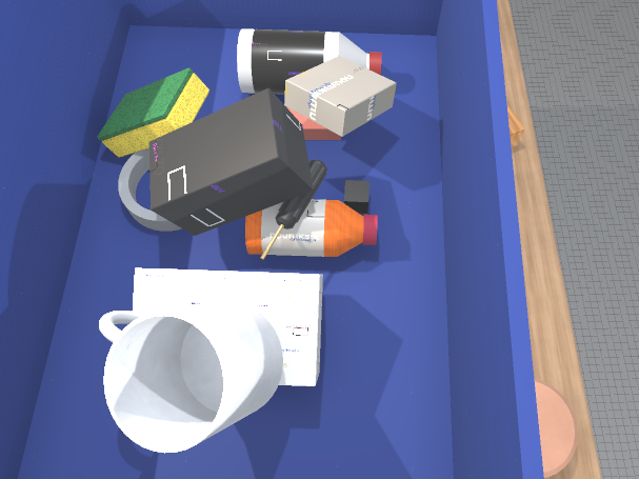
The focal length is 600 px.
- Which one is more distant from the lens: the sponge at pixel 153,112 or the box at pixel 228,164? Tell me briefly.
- Probably the sponge.
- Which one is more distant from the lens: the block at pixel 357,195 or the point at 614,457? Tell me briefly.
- Probably the point at 614,457.
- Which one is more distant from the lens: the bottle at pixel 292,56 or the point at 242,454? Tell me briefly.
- Probably the bottle at pixel 292,56.
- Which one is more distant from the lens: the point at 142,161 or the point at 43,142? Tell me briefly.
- Probably the point at 142,161.
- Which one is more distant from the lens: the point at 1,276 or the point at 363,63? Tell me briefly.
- Probably the point at 363,63.
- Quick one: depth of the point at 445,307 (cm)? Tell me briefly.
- That's 58.8 cm.
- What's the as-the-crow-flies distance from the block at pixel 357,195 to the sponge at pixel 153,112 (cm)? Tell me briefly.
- I get 21.6 cm.
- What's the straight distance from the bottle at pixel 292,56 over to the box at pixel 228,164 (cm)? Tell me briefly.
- roughly 18.9 cm
